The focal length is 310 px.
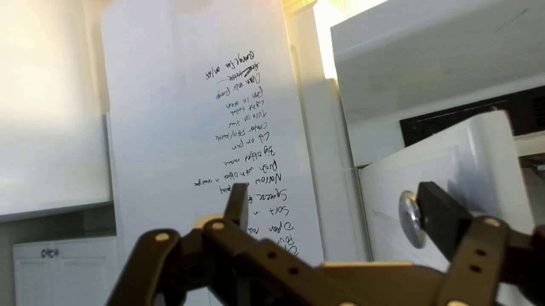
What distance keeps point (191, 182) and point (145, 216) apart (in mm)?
210

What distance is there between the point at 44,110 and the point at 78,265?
52.9 centimetres

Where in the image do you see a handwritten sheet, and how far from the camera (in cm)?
[191, 106], 70.3 cm

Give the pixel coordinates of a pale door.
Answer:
(443,163)

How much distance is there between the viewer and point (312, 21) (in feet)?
1.785

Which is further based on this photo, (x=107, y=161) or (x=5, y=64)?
(x=107, y=161)

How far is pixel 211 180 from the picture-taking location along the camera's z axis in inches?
26.57

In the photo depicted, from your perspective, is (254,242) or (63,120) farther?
(63,120)

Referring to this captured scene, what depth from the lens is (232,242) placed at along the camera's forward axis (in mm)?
104

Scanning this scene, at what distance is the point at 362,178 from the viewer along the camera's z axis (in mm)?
484

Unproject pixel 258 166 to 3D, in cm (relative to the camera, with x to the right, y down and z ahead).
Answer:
(-3.2, 2.3, 60.2)

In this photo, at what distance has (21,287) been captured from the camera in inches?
52.66

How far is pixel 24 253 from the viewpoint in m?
1.306

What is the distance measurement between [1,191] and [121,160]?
0.269 metres

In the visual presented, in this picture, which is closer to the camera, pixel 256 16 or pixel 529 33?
pixel 529 33

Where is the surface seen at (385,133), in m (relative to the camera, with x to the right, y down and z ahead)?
(0.163, -0.032, 0.458)

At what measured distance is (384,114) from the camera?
17.77 inches

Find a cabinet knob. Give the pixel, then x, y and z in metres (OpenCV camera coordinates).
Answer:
(408,220), at (0.074, 0.036, 0.173)

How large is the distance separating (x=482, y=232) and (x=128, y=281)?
11.5 cm

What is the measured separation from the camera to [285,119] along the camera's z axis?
566 millimetres
